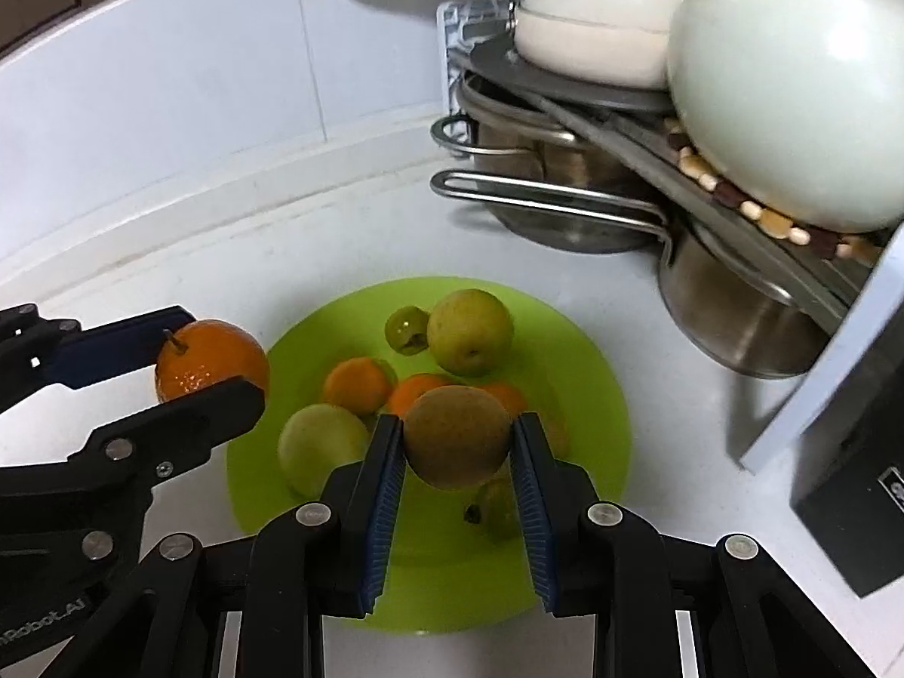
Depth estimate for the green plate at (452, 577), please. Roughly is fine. approximately 0.19 metres
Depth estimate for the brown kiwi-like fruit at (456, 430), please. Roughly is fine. approximately 0.11 metres
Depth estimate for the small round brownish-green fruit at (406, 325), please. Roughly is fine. approximately 0.28 metres
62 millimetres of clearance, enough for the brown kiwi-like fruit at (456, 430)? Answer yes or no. yes
